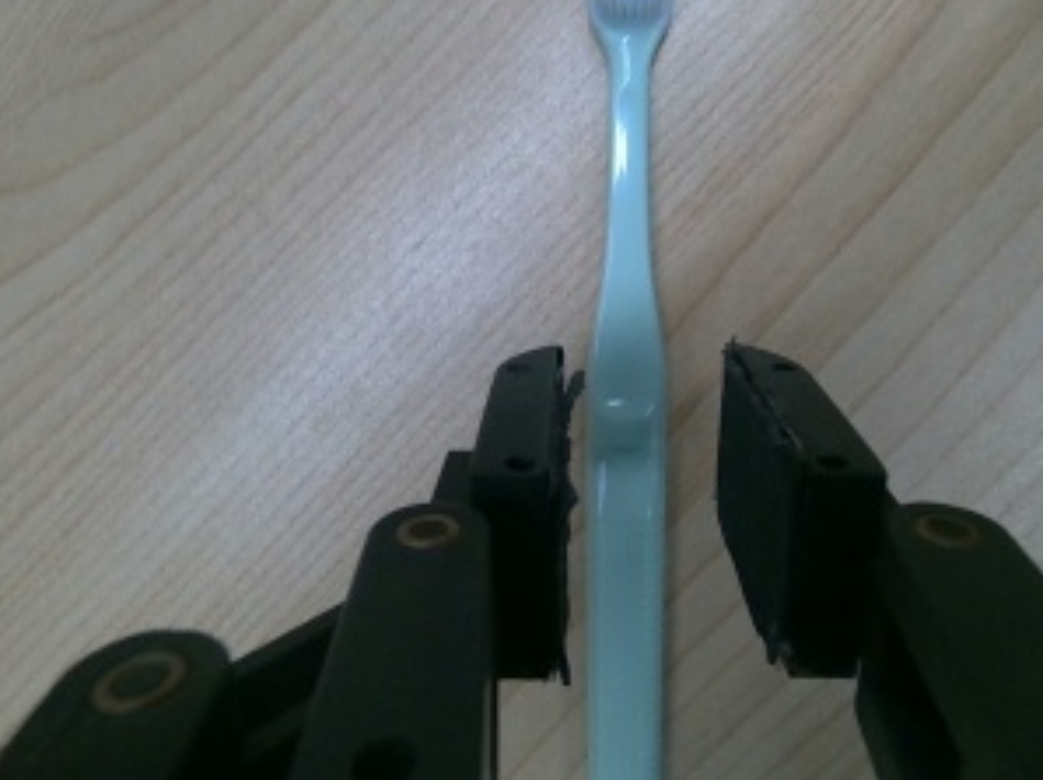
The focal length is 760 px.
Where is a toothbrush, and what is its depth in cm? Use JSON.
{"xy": [635, 673], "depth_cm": 12.8}
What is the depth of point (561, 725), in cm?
13.5
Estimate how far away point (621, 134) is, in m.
0.12
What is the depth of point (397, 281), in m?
0.12
